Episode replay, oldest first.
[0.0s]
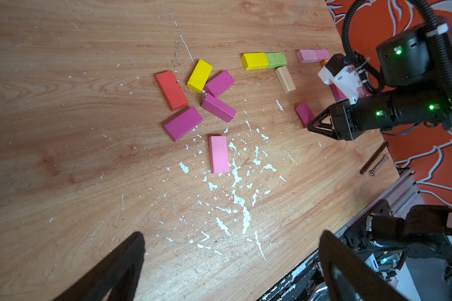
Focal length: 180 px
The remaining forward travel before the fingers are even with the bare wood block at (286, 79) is 37.3 centimeters.
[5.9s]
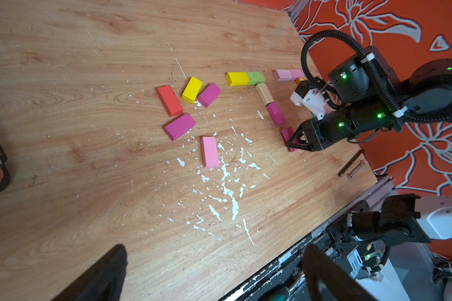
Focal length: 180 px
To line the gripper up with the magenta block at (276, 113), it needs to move 16.7 centimeters to the right.
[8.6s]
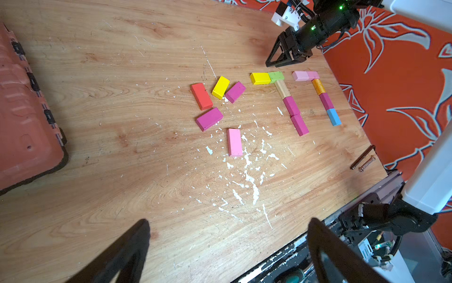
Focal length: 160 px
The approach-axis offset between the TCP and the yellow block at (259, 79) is 42.4 centimeters.
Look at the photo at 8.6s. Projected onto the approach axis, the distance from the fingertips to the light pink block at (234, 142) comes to 25.7 centimeters.
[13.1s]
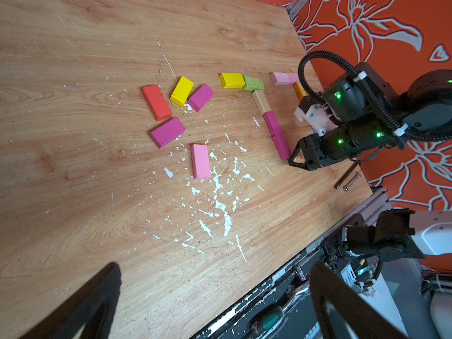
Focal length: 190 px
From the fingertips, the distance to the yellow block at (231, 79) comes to 42.5 centimeters.
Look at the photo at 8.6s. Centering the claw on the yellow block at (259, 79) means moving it 9.3 centimeters to the right and 2.1 centimeters up.
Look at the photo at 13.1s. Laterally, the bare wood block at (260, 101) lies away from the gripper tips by 11.7 centimeters to the right.
